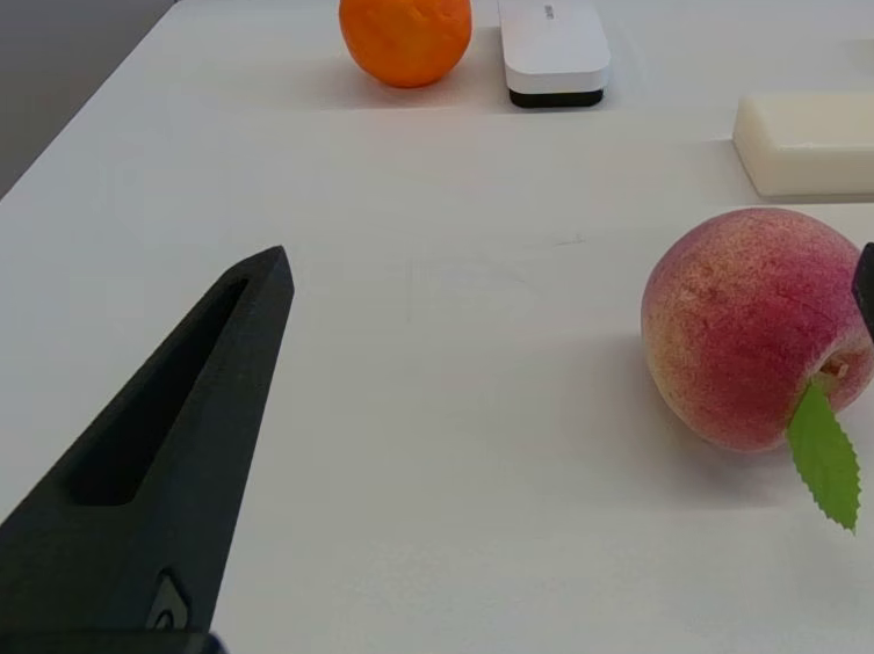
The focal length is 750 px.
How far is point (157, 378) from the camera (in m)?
0.088
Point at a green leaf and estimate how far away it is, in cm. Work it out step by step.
Location: (825, 456)
Edges: (798, 406), (856, 520)
Size in pixels = sqrt((856 - 798)^2 + (520 - 406)^2) = 128 px
True size ≈ 3.5 cm
Distance from the camera = focal length * true size / size in pixels = 750 * 3.5 / 128 = 20.5 cm
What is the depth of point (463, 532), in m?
0.225
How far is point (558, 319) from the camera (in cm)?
29.5
